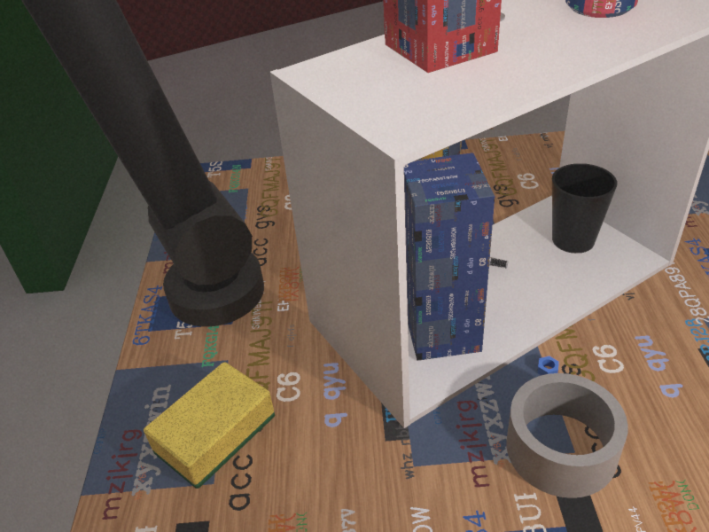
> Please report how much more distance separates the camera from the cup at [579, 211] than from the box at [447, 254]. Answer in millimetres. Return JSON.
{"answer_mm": 151}
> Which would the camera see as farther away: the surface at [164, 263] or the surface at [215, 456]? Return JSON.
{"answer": "surface at [164, 263]"}
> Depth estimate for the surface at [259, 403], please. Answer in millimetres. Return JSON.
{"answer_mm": 628}
